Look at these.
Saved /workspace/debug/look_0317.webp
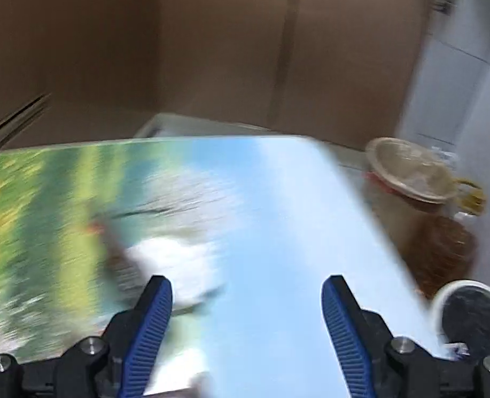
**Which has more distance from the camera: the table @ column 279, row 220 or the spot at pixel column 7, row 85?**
the spot at pixel column 7, row 85

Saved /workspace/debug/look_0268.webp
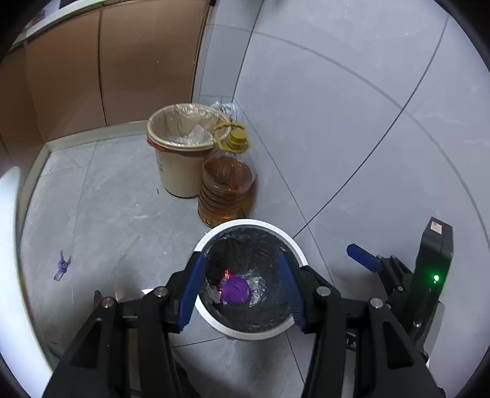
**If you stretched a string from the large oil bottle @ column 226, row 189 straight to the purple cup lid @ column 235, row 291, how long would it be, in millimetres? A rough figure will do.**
roughly 278 mm

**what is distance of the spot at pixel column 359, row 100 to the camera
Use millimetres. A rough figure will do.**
roughly 216 mm

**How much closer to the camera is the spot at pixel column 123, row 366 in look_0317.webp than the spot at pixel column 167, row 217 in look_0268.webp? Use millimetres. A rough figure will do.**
571 mm

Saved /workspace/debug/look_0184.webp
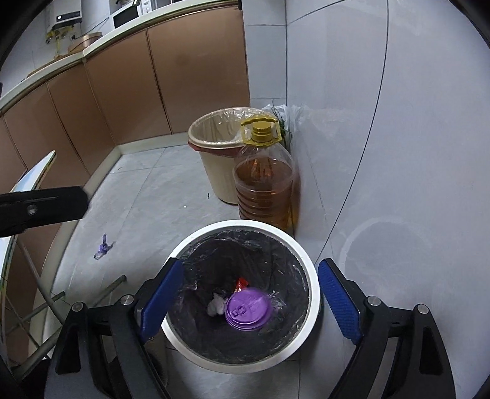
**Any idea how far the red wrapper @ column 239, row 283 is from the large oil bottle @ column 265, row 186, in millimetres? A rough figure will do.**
roughly 231 mm

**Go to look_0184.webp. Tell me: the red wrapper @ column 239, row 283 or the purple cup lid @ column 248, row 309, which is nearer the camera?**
the purple cup lid

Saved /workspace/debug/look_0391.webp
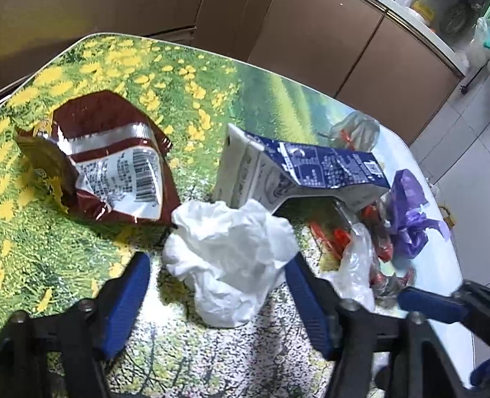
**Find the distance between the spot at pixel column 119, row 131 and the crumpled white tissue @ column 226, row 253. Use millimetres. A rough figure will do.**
roughly 93 mm

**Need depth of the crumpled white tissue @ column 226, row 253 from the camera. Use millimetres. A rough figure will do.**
roughly 101 mm

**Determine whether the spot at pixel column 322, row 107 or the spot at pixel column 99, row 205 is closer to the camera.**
the spot at pixel column 99, row 205

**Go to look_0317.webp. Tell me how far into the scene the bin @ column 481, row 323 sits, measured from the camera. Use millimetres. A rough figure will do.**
roughly 519 mm

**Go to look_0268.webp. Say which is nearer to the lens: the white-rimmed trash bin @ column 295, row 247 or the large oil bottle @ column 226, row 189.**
the white-rimmed trash bin

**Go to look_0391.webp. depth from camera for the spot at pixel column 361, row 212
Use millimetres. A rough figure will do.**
roughly 192 mm

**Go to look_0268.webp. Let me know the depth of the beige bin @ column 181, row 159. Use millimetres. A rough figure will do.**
roughly 515 mm

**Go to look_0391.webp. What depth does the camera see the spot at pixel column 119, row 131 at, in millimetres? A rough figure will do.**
roughly 128 mm

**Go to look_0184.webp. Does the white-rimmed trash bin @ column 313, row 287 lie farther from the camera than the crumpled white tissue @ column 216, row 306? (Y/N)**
N

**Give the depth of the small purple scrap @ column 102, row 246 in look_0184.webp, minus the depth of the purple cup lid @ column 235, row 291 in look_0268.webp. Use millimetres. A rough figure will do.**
120 mm

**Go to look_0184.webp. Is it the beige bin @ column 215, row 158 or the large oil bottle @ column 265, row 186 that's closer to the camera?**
the large oil bottle

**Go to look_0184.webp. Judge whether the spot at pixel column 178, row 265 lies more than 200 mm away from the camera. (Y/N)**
N

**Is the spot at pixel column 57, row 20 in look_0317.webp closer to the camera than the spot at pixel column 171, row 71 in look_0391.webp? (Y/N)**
N

